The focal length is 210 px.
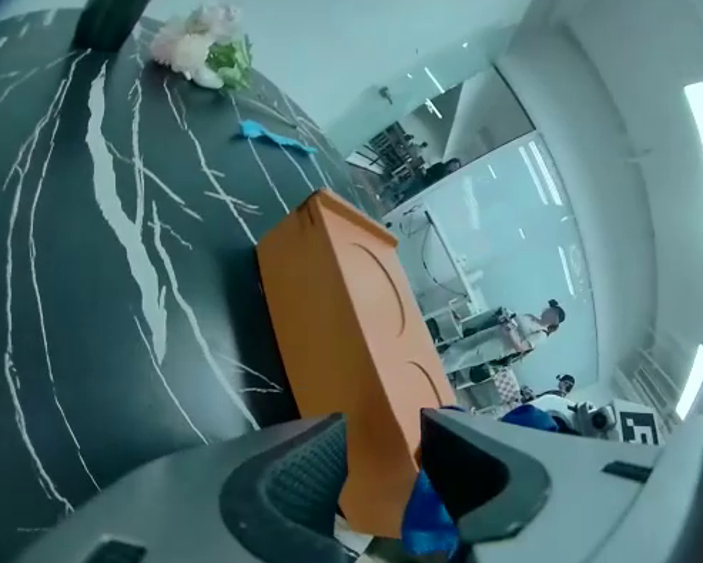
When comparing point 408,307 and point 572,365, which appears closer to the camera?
point 408,307

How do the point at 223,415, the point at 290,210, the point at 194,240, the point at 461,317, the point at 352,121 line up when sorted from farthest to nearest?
the point at 461,317, the point at 352,121, the point at 290,210, the point at 194,240, the point at 223,415

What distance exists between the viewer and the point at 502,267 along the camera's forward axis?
2.33 m

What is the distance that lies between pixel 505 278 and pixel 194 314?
3.03m

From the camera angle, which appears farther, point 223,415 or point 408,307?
point 408,307

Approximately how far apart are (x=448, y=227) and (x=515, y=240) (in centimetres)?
85.9

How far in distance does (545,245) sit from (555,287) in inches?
22.96

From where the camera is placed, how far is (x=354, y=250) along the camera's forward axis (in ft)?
0.55

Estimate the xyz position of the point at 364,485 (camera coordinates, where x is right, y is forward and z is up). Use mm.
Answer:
(4, 99, -125)

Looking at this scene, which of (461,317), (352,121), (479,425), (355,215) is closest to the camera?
(479,425)

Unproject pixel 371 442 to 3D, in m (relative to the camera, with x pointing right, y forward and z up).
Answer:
(0.009, 0.103, -0.092)

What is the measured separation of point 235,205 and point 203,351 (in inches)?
5.32

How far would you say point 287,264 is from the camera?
15.8 cm

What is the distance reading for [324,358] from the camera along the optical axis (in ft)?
0.42

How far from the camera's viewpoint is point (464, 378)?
2.47 meters

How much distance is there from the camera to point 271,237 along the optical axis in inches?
6.86

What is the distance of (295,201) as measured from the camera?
273 millimetres

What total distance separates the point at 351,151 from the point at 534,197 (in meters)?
2.27

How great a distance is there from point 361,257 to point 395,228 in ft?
7.46

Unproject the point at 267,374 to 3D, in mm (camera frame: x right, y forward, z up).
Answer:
(-59, 136, -62)

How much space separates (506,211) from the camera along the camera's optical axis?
84.52 inches

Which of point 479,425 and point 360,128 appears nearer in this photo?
point 479,425

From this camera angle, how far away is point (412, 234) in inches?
88.60
